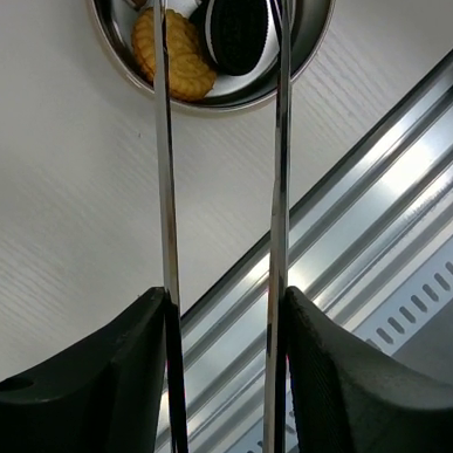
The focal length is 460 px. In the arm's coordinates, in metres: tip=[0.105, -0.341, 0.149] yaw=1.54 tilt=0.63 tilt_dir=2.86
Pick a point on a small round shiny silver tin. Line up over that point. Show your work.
Small round shiny silver tin: at (212, 98)
Where the gripper would land: (186, 212)
Error right in the image ≈ 0.013 m
Error up in the image ≈ 0.066 m
Image right, in the arm's axes = (cos(yaw), sin(yaw)) = (cos(1.54), sin(1.54)) = (0.031, 1.000)
Image up, in the arm's axes = (-sin(yaw), cos(yaw)) = (-1.000, 0.031)
Move = error right · image right + error up · image up = 0.013 · (0.031, 1.000) + 0.066 · (-1.000, 0.031) = (-0.066, 0.015) m
New position = tip + move = (0.105, -0.341) + (-0.066, 0.015) = (0.039, -0.326) m
Distance to move = √((-0.066)² + 0.015²) = 0.068 m
Already lined up (within 0.02 m)? 0.068 ≥ 0.02, so no
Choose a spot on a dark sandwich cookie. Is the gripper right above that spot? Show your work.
Dark sandwich cookie: at (238, 7)
Where the gripper would land: (186, 212)
Error right in the image ≈ 0.024 m
Error up in the image ≈ 0.108 m
Image right, in the arm's axes = (cos(yaw), sin(yaw)) = (cos(1.54), sin(1.54)) = (0.031, 1.000)
Image up, in the arm's axes = (-sin(yaw), cos(yaw)) = (-1.000, 0.031)
Move = error right · image right + error up · image up = 0.024 · (0.031, 1.000) + 0.108 · (-1.000, 0.031) = (-0.107, 0.027) m
New position = tip + move = (0.105, -0.341) + (-0.107, 0.027) = (-0.002, -0.314) m
Distance to move = √((-0.107)² + 0.027²) = 0.110 m
Lined up (within 0.02 m)? 0.110 ≥ 0.02, so no
